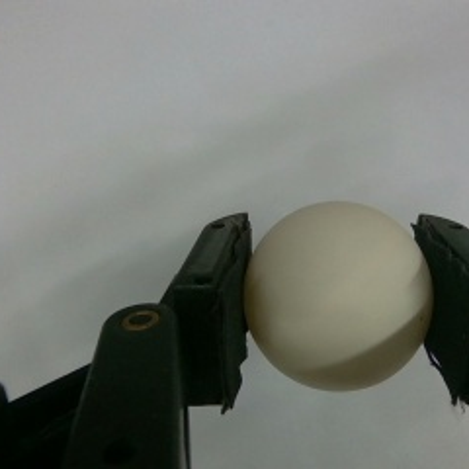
The cream-white ball is approximately 3.9 centimetres in width.
The cream-white ball is at a depth of 8.2 centimetres.
